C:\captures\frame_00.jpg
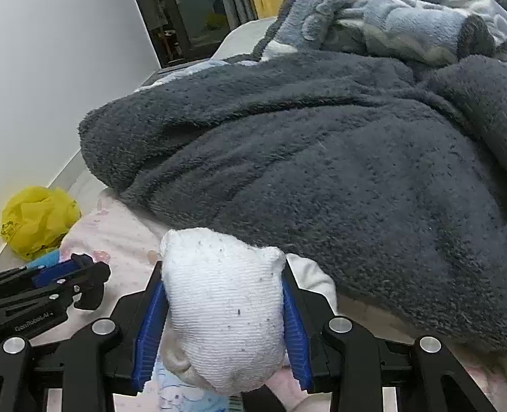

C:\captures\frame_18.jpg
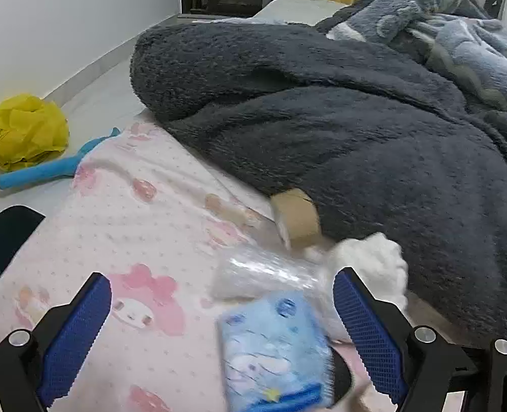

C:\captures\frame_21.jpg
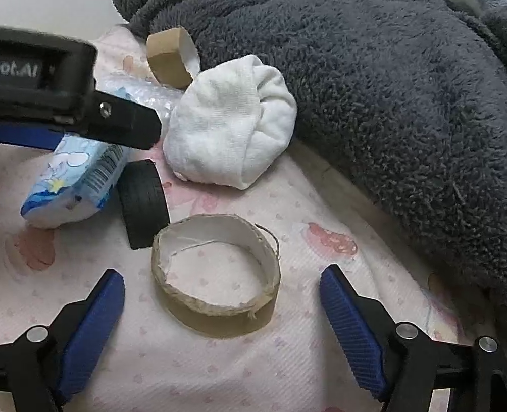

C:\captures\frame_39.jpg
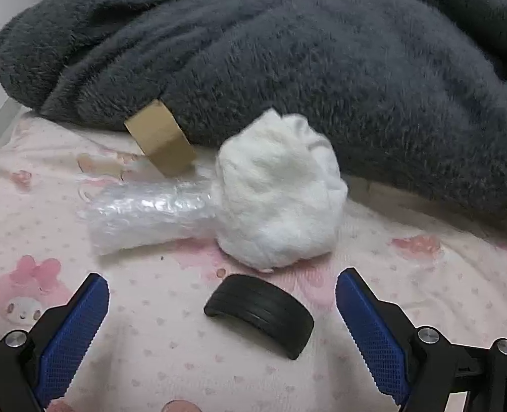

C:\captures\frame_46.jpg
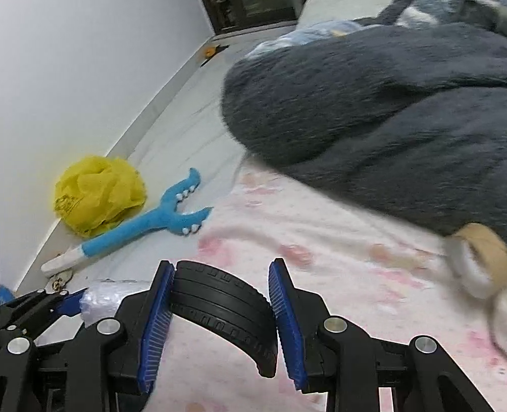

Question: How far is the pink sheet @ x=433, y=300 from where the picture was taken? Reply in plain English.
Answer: It's 186 millimeters away.

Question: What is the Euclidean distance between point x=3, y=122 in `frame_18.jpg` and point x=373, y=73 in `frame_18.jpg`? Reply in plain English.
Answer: Just about 1139 millimeters.

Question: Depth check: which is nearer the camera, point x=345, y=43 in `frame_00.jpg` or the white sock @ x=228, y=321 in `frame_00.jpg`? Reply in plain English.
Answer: Pretty sure it's the white sock @ x=228, y=321 in `frame_00.jpg`.

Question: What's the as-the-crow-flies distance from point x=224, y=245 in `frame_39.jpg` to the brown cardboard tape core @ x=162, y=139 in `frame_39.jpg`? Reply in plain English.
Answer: Roughly 61 millimeters.

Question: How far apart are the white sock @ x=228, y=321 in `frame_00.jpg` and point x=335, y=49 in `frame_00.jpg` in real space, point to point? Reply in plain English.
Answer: Close to 498 millimeters.

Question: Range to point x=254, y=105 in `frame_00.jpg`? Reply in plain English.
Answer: Around 296 millimeters.

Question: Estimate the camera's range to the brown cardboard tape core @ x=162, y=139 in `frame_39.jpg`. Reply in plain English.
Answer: Estimated at 144 millimeters.

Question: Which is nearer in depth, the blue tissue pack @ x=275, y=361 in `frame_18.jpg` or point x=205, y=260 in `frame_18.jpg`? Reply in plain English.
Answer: That's the blue tissue pack @ x=275, y=361 in `frame_18.jpg`.

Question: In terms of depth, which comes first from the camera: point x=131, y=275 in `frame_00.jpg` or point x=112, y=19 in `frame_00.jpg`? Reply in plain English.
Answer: That would be point x=131, y=275 in `frame_00.jpg`.

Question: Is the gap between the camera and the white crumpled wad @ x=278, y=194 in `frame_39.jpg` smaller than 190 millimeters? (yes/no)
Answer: yes

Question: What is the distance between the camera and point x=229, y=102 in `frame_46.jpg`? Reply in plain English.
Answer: About 298 millimeters.

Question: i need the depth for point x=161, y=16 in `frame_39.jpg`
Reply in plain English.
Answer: Roughly 199 millimeters from the viewpoint.

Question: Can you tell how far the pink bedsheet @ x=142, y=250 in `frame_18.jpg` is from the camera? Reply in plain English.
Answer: Close to 223 millimeters.

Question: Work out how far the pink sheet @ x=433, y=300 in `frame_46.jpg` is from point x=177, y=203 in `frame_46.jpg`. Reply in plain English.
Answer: roughly 908 millimeters

